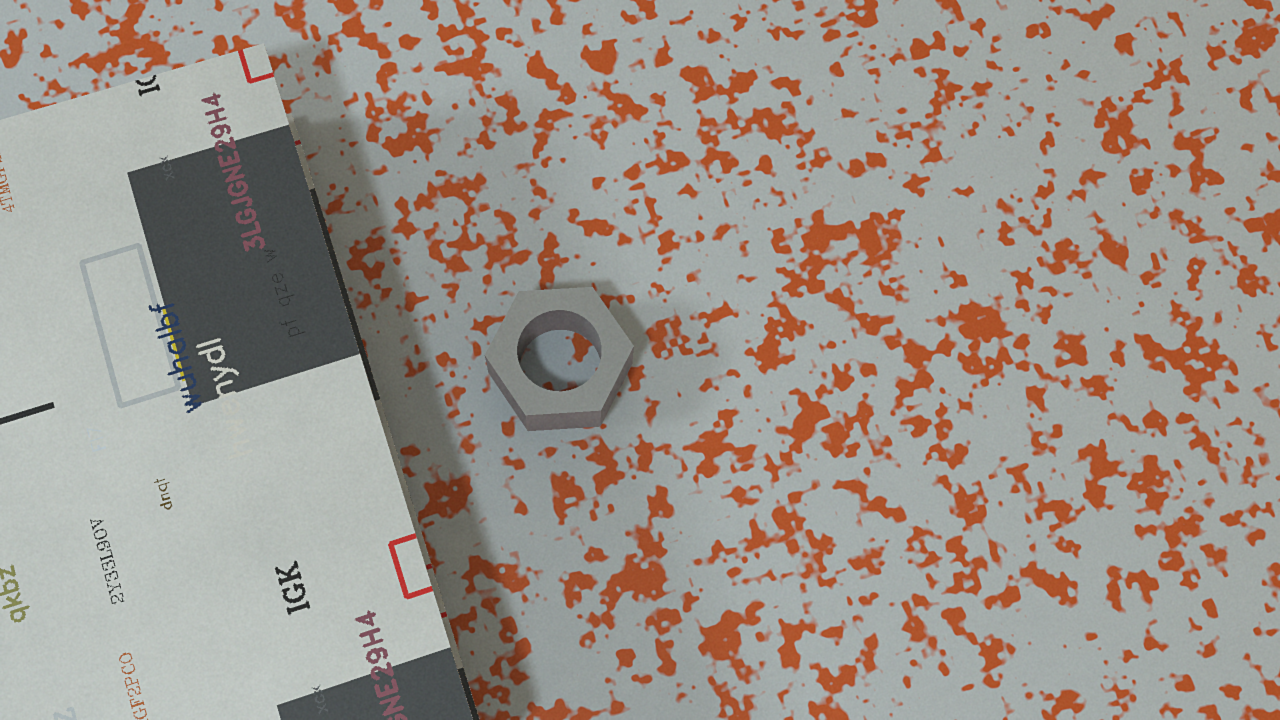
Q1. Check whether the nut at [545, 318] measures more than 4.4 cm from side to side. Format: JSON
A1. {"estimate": false}

